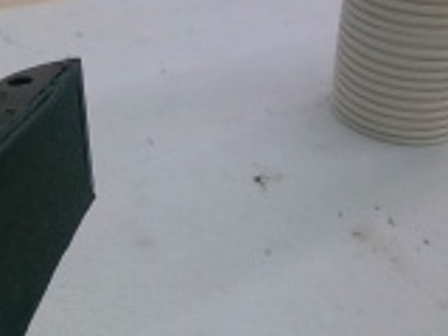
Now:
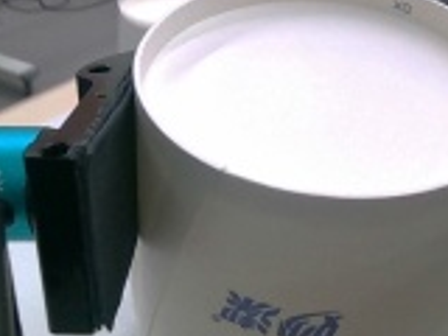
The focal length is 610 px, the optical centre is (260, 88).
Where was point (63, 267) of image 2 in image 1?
on the gripper
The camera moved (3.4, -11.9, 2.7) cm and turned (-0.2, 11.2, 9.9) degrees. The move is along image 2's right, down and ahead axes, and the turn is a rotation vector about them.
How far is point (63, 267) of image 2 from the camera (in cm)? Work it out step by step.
Match in image 1: it moves with the camera, so can't triangulate
Depth by eye ≈ 7.9 cm
